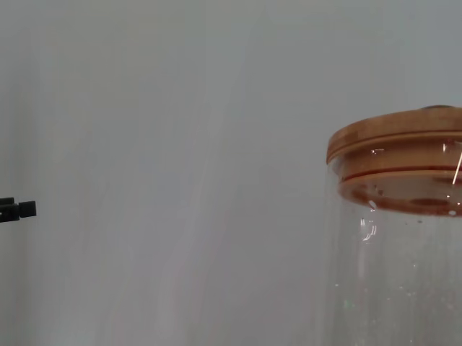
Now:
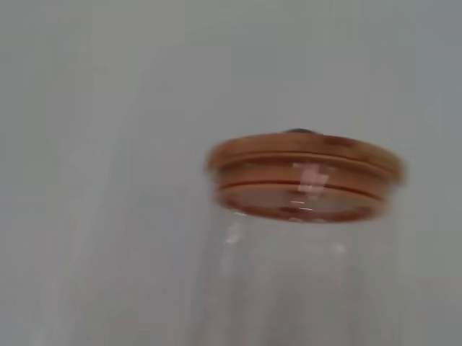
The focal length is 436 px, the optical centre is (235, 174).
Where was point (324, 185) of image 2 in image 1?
out of view
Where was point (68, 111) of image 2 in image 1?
[175, 107]
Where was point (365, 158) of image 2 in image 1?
out of view
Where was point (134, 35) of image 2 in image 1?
[237, 23]
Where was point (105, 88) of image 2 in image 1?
[209, 81]
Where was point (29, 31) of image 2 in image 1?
[135, 30]
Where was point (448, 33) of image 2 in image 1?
out of view
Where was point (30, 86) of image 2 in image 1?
[138, 85]
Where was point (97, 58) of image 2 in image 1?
[200, 51]
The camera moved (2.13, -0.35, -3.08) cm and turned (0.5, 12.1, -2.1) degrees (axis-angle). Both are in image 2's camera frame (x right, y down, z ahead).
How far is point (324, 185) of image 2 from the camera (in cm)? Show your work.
Match in image 1: out of view, so can't triangulate
Depth by eye ~ 29.3 cm
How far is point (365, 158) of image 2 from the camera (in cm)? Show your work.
Match in image 1: out of view, so can't triangulate
Depth by eye ~ 28.8 cm
